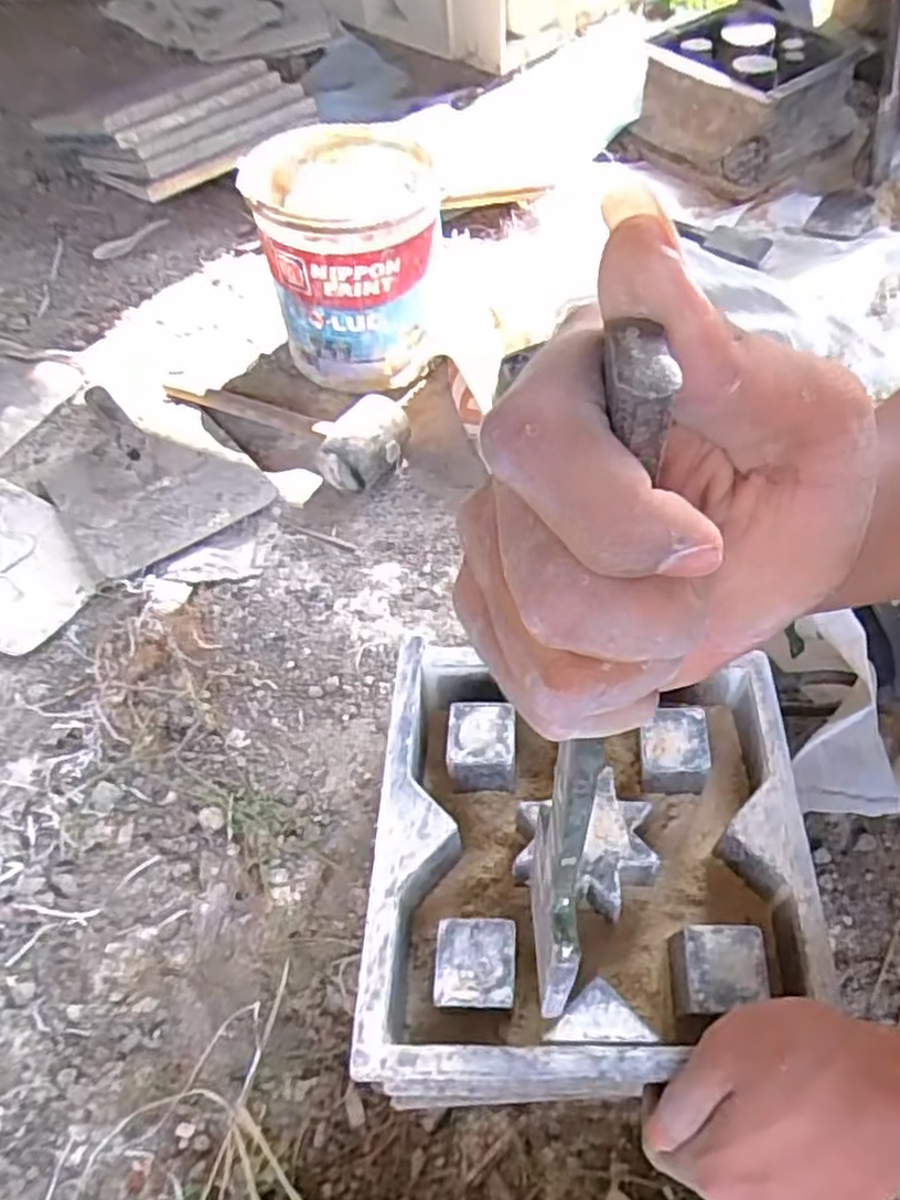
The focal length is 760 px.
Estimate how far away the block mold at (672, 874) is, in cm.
42.4
